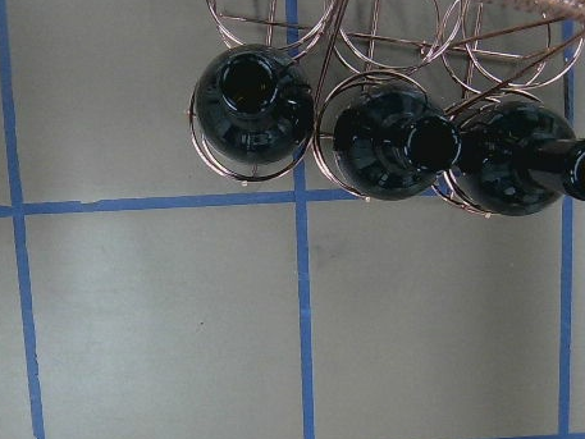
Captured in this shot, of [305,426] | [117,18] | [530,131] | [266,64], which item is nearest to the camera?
[266,64]

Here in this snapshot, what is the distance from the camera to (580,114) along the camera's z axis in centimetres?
51.5

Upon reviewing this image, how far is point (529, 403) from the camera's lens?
1.762 feet

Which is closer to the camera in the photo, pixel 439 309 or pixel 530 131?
pixel 530 131

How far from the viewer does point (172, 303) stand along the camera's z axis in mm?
524

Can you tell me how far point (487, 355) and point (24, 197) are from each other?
1.416 feet

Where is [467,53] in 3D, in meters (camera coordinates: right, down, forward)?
(0.149, -0.141, 0.503)

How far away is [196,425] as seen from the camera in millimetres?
534

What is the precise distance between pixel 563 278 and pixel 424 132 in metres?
0.335

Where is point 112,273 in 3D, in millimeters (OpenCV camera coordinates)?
(-158, 47, 521)

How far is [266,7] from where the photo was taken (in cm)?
50.2

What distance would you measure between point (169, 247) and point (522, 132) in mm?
308

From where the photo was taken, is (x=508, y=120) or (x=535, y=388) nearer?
(x=508, y=120)

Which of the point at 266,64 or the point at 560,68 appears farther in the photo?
the point at 560,68

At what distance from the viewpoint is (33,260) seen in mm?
519

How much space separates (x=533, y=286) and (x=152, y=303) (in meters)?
0.340

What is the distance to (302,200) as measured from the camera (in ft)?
1.696

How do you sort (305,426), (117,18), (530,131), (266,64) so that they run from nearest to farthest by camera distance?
(266,64), (530,131), (117,18), (305,426)

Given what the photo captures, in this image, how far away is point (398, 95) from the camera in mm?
356

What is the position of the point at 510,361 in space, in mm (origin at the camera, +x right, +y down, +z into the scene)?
(199, 130, 533)

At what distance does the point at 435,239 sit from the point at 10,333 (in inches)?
15.13

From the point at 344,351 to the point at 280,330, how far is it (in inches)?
2.39

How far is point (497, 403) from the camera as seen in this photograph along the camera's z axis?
1.760 feet
